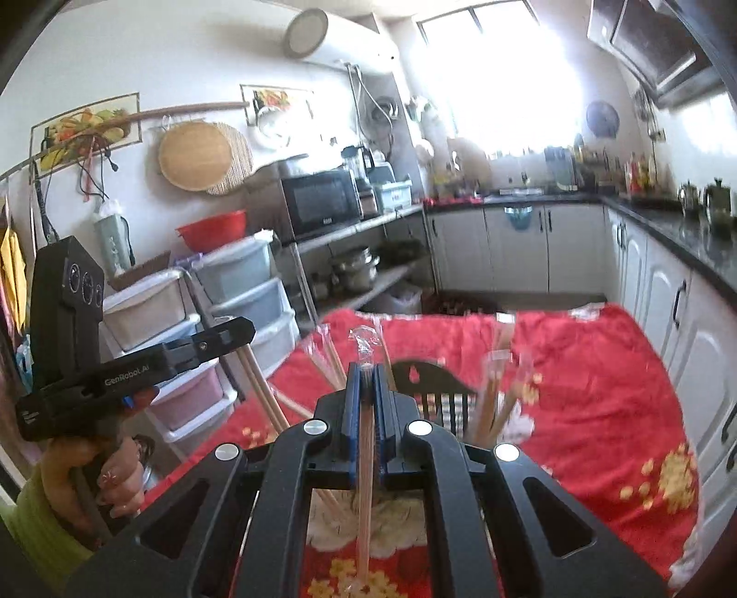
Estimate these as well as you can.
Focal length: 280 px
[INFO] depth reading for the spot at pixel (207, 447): 1.4 ft
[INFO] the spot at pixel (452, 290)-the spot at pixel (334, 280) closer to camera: the spot at pixel (334, 280)
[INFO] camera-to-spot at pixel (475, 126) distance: 6.4 ft
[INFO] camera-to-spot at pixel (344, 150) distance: 4.6 ft
